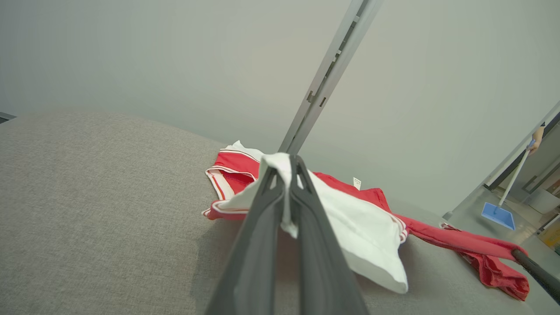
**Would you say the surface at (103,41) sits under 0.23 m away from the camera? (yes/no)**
no

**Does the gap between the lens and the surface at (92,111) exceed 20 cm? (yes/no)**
yes

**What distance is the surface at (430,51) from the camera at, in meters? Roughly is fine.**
around 0.69 m

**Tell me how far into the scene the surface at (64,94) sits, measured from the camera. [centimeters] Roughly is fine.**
around 61 cm

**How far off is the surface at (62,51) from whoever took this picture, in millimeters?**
around 559 mm

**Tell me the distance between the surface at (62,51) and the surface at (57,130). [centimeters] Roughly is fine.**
around 45 cm

